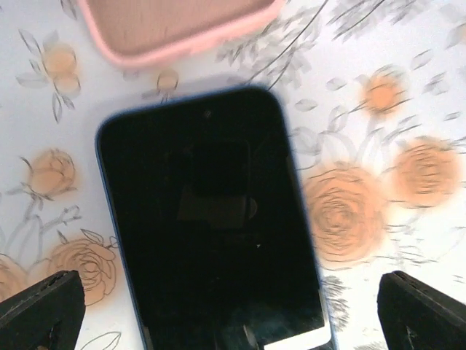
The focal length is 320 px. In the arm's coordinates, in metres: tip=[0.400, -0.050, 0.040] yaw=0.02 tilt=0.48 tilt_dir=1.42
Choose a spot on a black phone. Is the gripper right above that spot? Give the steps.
Black phone: pixel (202, 185)
Going straight down, the gripper lands at: (226, 266)
Error right in the image ≈ -0.008 m
Error up in the image ≈ 0.030 m
Image right, in the arm's axes = (cos(yaw), sin(yaw)) = (cos(0.02), sin(0.02)) = (1.000, 0.020)
Image up, in the arm's axes = (-sin(yaw), cos(yaw)) = (-0.020, 1.000)
Move = error right · image right + error up · image up = -0.008 · (1.000, 0.020) + 0.030 · (-0.020, 1.000) = (-0.009, 0.030) m
New position = tip + move = (0.400, -0.050) + (-0.009, 0.030) = (0.391, -0.020) m
Distance to move = √((-0.009)² + 0.030²) = 0.031 m
Lined up (within 0.02 m)? 0.031 ≥ 0.02, so no
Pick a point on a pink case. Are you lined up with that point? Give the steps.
Pink case: pixel (116, 29)
Going straight down, the gripper lands at: (226, 266)
Error right in the image ≈ -0.041 m
Error up in the image ≈ 0.092 m
Image right, in the arm's axes = (cos(yaw), sin(yaw)) = (cos(0.02), sin(0.02)) = (1.000, 0.020)
Image up, in the arm's axes = (-sin(yaw), cos(yaw)) = (-0.020, 1.000)
Move = error right · image right + error up · image up = -0.041 · (1.000, 0.020) + 0.092 · (-0.020, 1.000) = (-0.043, 0.091) m
New position = tip + move = (0.400, -0.050) + (-0.043, 0.091) = (0.357, 0.041) m
Distance to move = √((-0.043)² + 0.091²) = 0.101 m
Lined up (within 0.02 m)? 0.101 ≥ 0.02, so no
